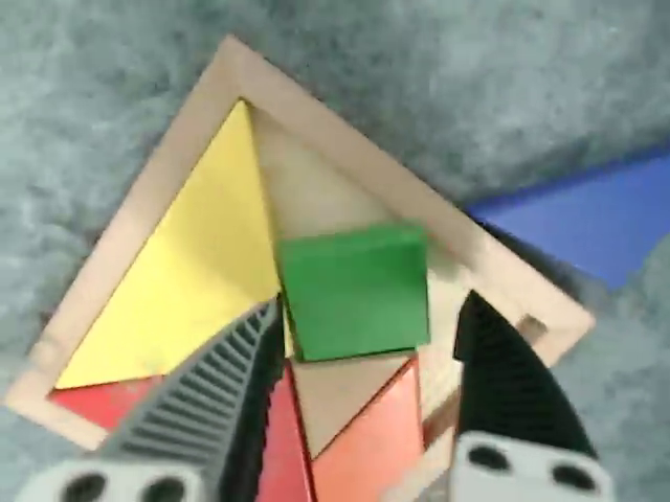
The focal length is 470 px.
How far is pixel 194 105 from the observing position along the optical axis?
100 millimetres

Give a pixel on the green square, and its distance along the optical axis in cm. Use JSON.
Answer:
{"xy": [356, 294], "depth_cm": 11.7}

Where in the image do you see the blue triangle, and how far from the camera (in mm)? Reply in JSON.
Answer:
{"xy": [597, 214], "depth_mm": 108}

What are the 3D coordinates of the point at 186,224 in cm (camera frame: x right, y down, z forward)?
(-3.2, -0.5, 11.2)

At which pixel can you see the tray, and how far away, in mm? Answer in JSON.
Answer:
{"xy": [335, 141], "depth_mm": 103}

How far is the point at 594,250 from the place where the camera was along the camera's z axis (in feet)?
0.366

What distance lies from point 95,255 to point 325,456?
86mm

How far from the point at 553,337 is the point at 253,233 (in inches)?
3.16

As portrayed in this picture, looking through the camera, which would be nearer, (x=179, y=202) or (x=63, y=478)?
(x=63, y=478)

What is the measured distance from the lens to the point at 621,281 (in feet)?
0.379

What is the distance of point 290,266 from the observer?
11.4cm

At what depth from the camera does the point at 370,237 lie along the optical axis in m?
0.113

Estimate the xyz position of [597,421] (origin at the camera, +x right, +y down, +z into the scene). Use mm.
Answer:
(81, 52, 141)

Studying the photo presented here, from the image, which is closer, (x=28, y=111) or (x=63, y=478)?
(x=63, y=478)

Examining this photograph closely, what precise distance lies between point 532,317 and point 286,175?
0.075 metres

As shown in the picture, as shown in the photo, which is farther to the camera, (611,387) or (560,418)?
(611,387)

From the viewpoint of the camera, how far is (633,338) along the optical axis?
0.127m

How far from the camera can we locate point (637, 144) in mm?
108

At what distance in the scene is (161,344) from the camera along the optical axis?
0.127 meters

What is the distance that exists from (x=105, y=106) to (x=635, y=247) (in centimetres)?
12.6
